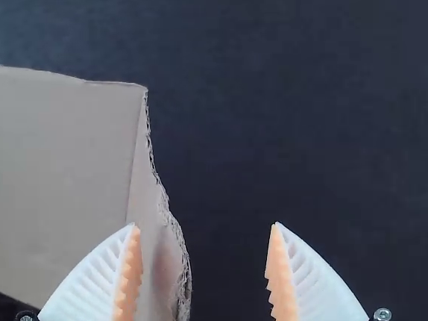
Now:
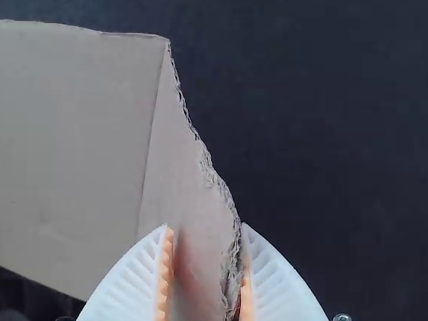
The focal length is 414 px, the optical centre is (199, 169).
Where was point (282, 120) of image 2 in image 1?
[257, 154]
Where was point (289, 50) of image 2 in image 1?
[264, 85]
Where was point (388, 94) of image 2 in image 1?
[360, 124]
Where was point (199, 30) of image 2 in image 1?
[178, 68]
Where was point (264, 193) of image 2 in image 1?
[240, 223]
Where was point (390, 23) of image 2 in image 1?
[364, 54]
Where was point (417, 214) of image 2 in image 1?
[391, 238]
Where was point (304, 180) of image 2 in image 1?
[278, 210]
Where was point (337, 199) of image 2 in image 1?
[310, 227]
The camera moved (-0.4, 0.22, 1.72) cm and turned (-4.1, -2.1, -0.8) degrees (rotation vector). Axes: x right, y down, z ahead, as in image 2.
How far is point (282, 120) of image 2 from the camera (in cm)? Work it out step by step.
In image 1: (257, 154)
Lens distortion: small
Corrected for the turn = (257, 154) rotated by (4.1, 2.1, 0.8) degrees = (273, 125)
Shift in x = 273 - 282 = -9 px, too small to triangulate
Estimated depth ≈ 29.3 cm
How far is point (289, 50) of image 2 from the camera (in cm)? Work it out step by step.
In image 1: (264, 85)
Lens distortion: too large to triangulate
Estimated depth ≈ 30.5 cm
